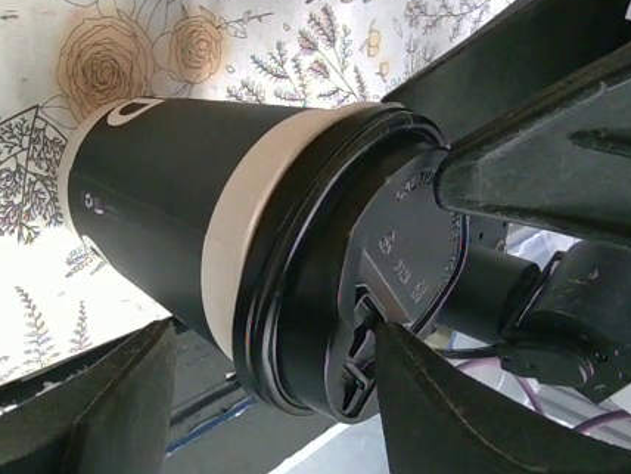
[request] So how far is point [353, 437] from point [445, 430]?
(A) 0.759 meters
(B) 1.538 meters
(C) 0.185 meters
(D) 0.374 meters
[reply] D
[request] Which object lies further away from the lens, point [255, 5] or point [544, 458]?
(A) point [544, 458]
(B) point [255, 5]
[reply] B
[request] How far is point [578, 33] from me, looking through this camera?
(A) 0.394 meters
(B) 0.212 meters
(C) 1.368 meters
(D) 0.734 meters
[reply] B
[request] Seen from the camera, which is farther off, point [274, 235] or point [353, 437]?
(A) point [274, 235]
(B) point [353, 437]
[reply] B
[request] What's the distance from my viewpoint to point [503, 408]?
(A) 0.091 meters
(B) 0.059 meters
[reply] A
[request] Point [445, 430] is how far from the camera?
(A) 0.175 meters
(B) 0.355 meters
(C) 0.086 meters
(D) 0.043 meters
[reply] C
